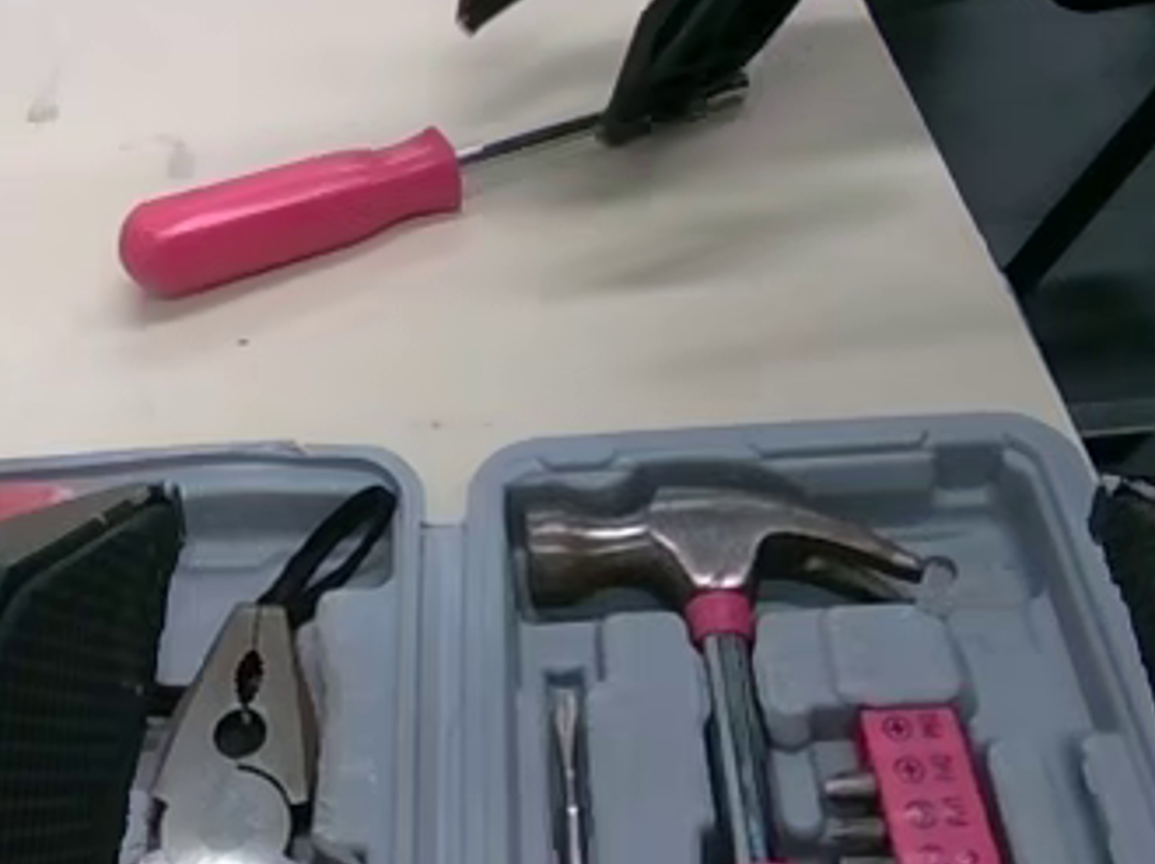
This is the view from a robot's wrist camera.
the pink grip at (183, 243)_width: 2.2 cm
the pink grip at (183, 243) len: 8.3 cm
